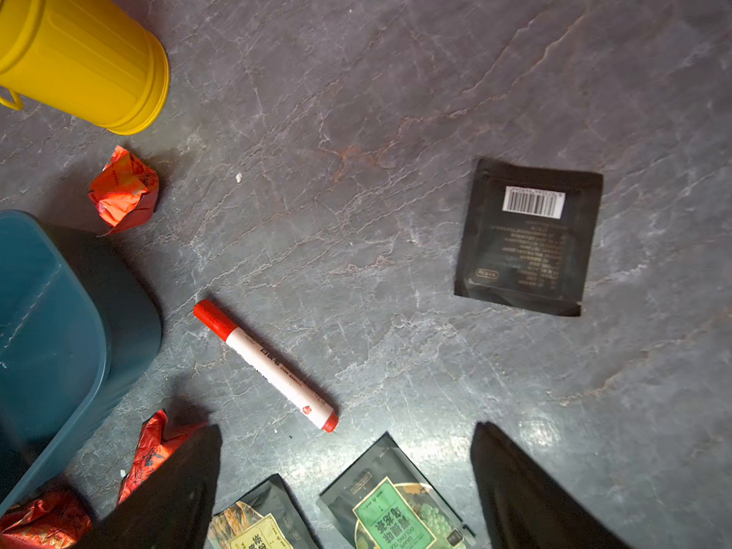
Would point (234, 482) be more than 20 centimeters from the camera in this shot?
Yes.
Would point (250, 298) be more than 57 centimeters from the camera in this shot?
No.
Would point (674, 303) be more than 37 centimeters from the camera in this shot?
No.
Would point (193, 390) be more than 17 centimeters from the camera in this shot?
Yes.
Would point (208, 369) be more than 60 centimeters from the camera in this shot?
No.
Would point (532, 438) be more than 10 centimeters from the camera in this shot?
Yes.
